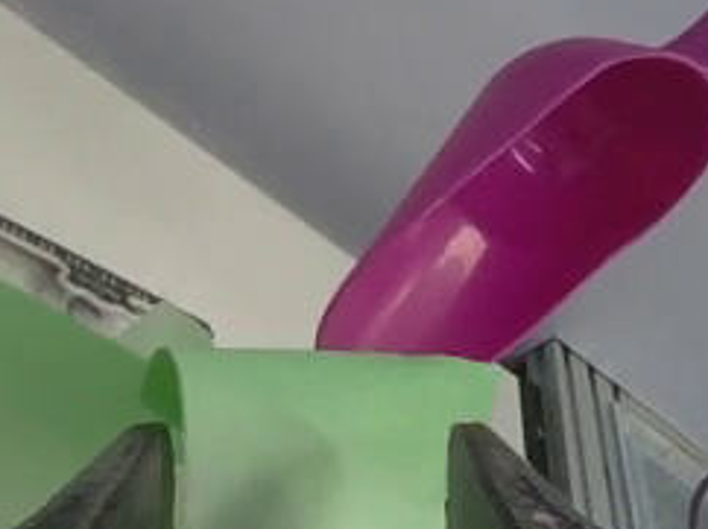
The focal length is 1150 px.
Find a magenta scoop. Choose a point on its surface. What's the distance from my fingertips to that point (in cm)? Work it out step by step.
Where the fingertips would meet: pixel (304, 437), depth ≈ 14.9 cm
Magenta scoop: pixel (592, 132), depth ≈ 28.7 cm
Ahead = object depth − fingertip depth = 28.7 − 14.9 = 13.8 cm
Right of the fingertips ≈ 7.0 cm
Down from the fingertips ≈ -5.9 cm
Total distance = √(ahead² + right² + down²) = √(13.8² + 7.0² + (-5.9)²) = 16.6 cm
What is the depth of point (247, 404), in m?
0.164
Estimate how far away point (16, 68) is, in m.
0.617
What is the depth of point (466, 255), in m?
0.280
